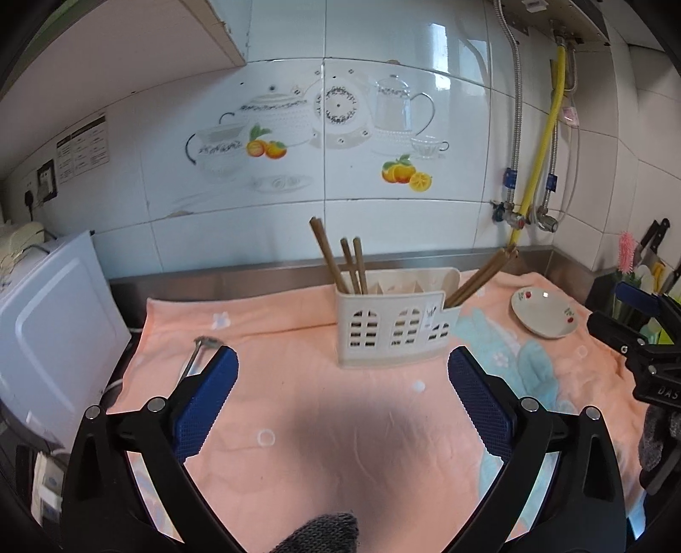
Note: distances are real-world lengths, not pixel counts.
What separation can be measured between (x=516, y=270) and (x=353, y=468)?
586mm

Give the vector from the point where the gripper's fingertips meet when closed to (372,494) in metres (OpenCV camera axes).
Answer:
(0.034, 0.218, 0.090)

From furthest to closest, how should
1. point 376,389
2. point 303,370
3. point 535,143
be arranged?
point 535,143 > point 303,370 > point 376,389

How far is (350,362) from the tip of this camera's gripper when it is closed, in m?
0.284

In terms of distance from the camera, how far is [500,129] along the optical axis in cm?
41.0

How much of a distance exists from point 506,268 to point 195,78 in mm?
754

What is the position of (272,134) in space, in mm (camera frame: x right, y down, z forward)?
(-112, -222, 361)

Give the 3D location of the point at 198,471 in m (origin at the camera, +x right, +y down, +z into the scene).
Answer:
(-0.181, 0.246, 0.219)

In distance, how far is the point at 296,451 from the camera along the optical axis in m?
0.270

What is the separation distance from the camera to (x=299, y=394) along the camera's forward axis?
1.152 feet

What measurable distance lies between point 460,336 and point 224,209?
0.489m

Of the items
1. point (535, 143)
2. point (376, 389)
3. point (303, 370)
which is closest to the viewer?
point (376, 389)

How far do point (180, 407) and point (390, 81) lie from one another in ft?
1.571

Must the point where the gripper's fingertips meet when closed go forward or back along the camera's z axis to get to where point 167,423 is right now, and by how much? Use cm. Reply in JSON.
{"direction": "back", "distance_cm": 7.2}

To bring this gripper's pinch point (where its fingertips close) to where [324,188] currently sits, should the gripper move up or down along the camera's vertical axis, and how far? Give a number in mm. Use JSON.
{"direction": "up", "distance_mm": 179}

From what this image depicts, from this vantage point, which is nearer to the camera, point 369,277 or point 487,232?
point 369,277

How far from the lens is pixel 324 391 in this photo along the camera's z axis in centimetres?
35.8

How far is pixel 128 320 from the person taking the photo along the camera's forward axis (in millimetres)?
432

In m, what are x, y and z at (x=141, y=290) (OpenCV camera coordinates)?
(-0.408, 0.031, 0.416)

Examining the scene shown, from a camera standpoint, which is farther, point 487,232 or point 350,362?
point 487,232

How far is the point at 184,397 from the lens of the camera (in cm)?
6.9

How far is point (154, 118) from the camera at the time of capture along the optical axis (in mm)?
294

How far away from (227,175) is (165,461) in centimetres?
42.2

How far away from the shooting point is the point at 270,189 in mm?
406

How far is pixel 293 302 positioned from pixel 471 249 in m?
0.399

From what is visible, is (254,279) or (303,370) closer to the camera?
(303,370)

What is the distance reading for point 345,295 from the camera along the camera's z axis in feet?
1.091
